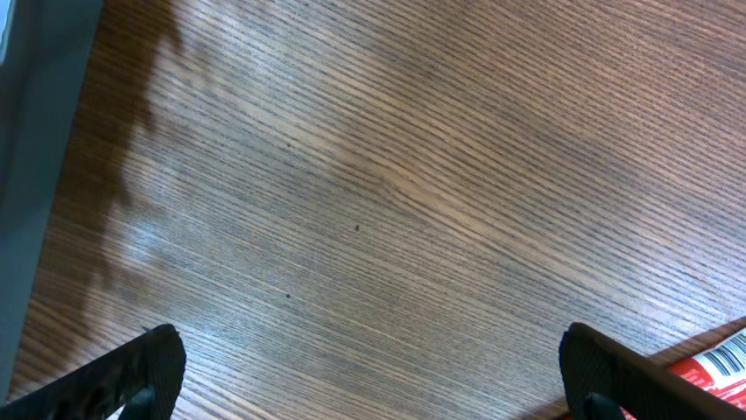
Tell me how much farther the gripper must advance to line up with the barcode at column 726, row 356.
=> About 4.4 cm along the axis.
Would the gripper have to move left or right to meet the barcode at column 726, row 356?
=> Right, judging by the image.
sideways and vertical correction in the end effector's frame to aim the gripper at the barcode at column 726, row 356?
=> Shift 14.8 cm right and 5.2 cm down.
